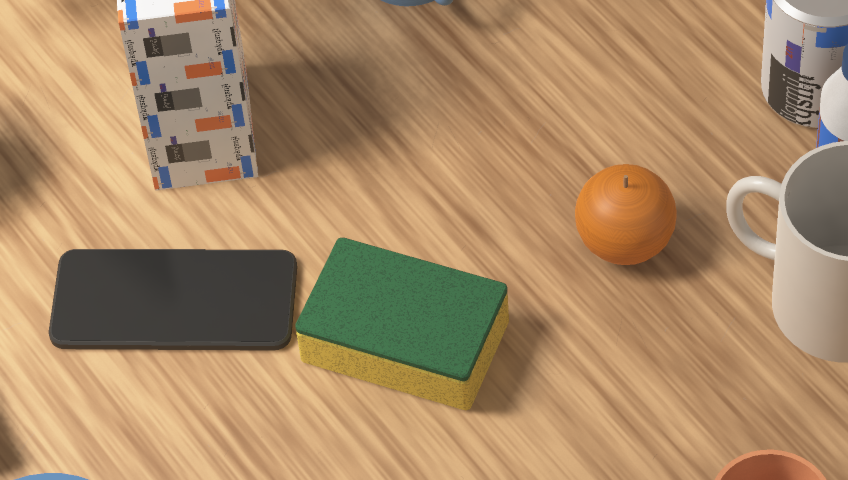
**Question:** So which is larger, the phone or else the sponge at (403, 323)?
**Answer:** phone

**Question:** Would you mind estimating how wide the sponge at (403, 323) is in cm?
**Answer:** 8

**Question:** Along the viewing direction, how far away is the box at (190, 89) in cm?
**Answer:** 180

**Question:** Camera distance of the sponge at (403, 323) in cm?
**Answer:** 176

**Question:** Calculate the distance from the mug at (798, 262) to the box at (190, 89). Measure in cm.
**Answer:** 39

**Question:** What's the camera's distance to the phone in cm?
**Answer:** 182

